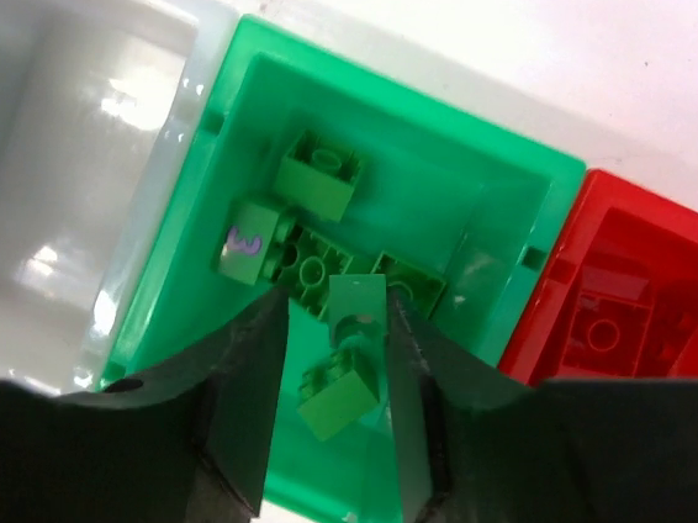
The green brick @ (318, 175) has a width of 3.2 cm.
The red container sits 19.1 cm from the camera.
